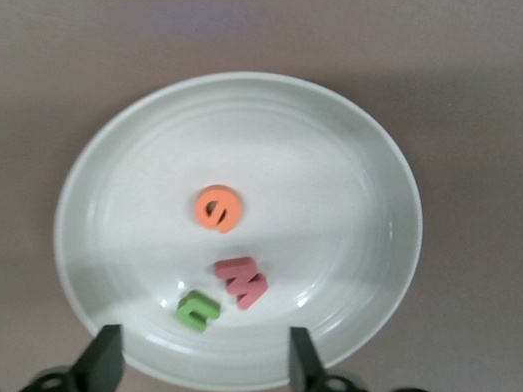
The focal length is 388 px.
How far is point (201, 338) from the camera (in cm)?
25.8
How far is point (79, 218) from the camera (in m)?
0.206
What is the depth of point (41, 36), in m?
0.186
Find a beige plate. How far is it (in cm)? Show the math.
Position in the image: (111, 152)
Opposite edges: (54, 231), (421, 231)
Size in the image = 421 - 54 = 367 px
Real size ≈ 19.5 cm
Depth = focal length * real size / size in the image = 388 * 19.5 / 367 = 20.6 cm
